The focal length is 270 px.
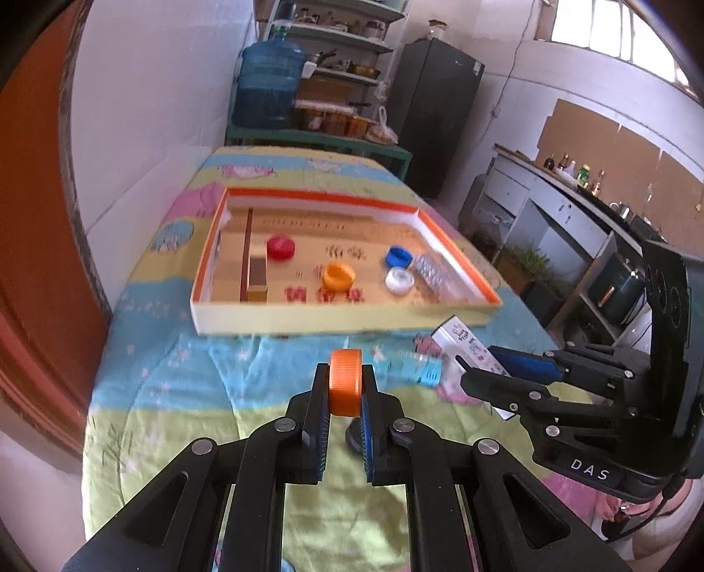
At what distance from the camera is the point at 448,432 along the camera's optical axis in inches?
6.94

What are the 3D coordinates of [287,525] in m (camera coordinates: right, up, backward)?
(-0.033, -0.124, -0.109)

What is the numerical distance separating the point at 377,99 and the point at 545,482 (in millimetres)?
2339

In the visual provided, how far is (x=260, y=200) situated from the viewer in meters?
0.346

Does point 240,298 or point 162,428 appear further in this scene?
point 240,298

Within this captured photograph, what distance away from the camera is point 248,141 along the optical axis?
92.1 centimetres

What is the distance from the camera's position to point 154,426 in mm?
126

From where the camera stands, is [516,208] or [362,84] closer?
[516,208]

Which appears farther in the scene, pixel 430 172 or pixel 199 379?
pixel 430 172

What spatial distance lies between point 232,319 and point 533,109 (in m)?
2.407

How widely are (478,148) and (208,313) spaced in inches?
99.20

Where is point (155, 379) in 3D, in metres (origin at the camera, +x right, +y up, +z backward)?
(-0.133, -0.054, -0.149)

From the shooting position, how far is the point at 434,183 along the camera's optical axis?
220.8 centimetres

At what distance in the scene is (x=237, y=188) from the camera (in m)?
0.326

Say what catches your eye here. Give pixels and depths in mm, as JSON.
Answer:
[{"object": "patterned bedsheet", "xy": [185, 396], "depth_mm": 149}, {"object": "light blue packet", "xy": [407, 368], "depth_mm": 203}, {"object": "orange bottle cap", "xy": [346, 382], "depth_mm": 103}, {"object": "shallow orange-rimmed box", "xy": [308, 319], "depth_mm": 203}]

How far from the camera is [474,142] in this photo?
1908mm

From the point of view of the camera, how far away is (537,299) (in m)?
1.126

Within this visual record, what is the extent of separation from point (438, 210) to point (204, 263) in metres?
2.338
